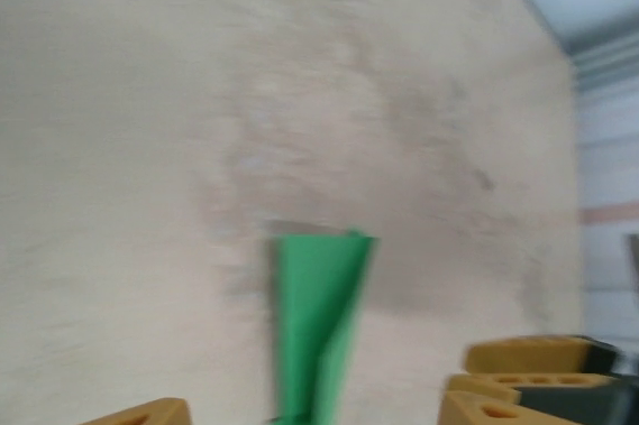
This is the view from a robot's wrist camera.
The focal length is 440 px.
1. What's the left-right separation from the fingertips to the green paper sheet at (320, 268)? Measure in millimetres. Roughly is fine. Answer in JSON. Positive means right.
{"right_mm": 6}
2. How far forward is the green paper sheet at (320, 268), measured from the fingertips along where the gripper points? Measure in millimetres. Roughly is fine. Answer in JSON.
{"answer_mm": 160}
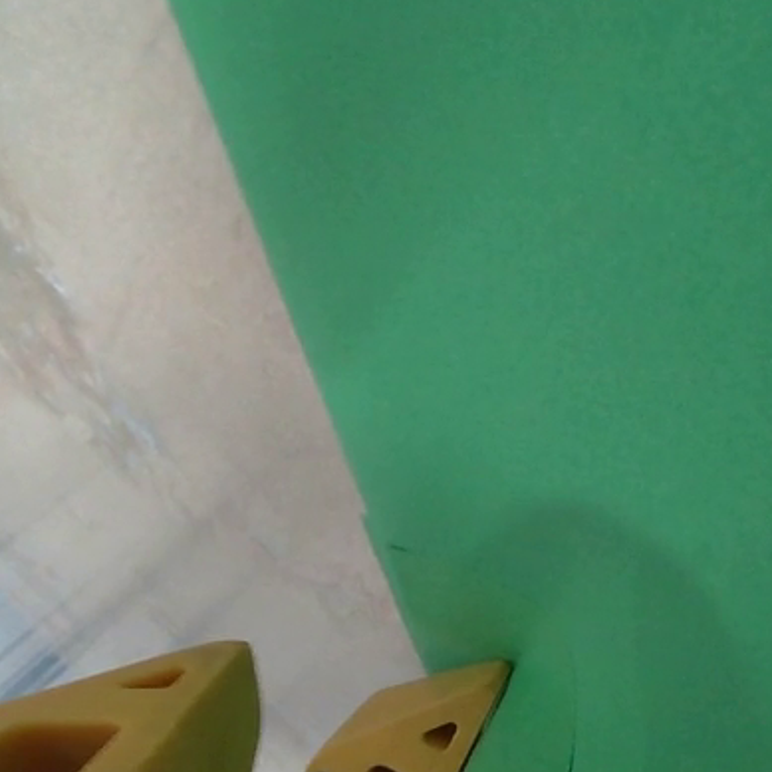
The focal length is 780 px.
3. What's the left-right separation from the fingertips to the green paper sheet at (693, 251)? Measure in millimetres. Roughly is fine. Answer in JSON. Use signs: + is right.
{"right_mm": 16}
